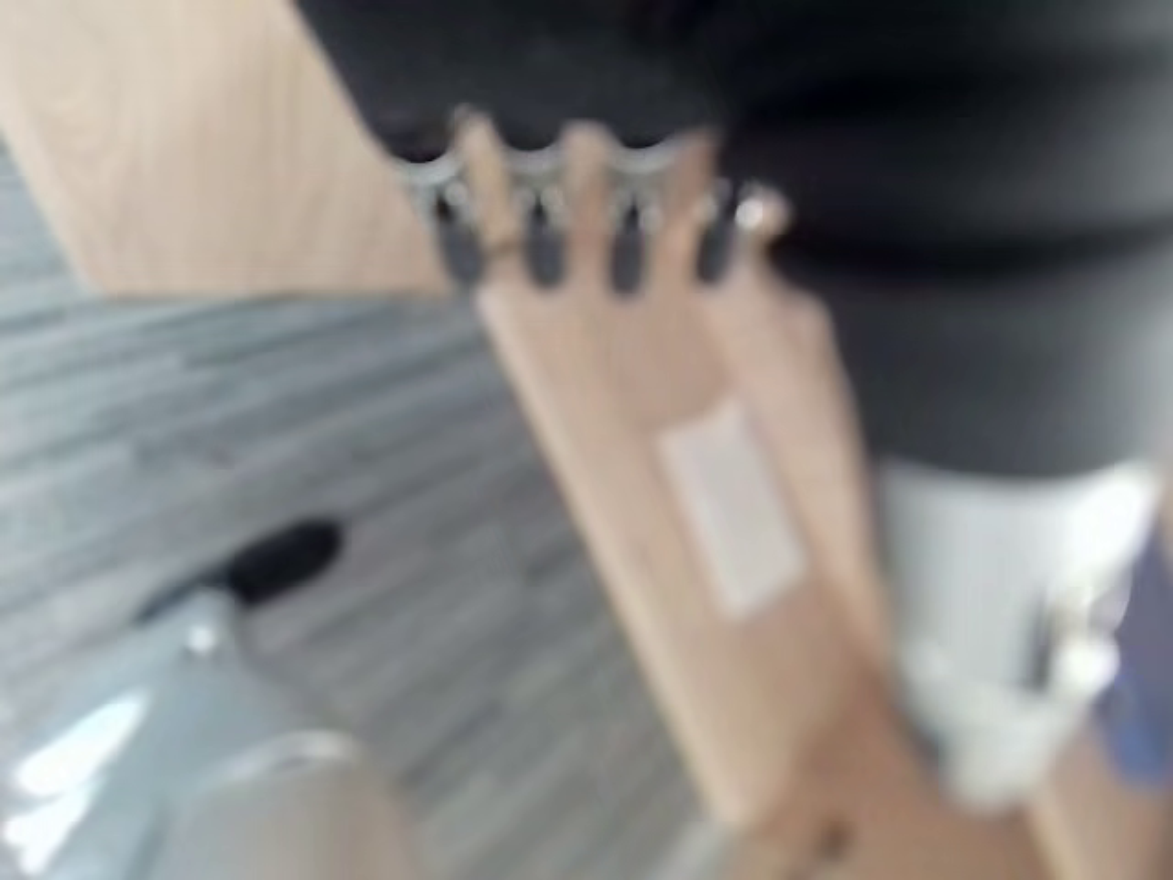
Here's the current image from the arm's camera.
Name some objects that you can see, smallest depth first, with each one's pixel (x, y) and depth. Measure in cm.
- shiny silver object: [1007, 593]; 10.7 cm
- shiny silver object: [178, 756]; 18.5 cm
- white rectangular card: [728, 492]; 70.8 cm

